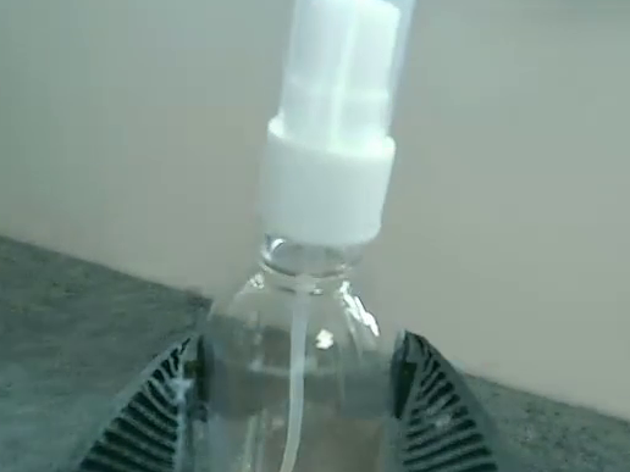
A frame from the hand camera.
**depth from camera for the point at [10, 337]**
0.314 m.

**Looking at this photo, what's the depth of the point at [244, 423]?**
0.115 m.

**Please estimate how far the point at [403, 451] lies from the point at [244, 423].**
0.038 m.

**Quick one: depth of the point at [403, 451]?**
0.092 m.

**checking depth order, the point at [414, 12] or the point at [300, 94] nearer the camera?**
The point at [300, 94].

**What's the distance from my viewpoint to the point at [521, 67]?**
0.254 m.

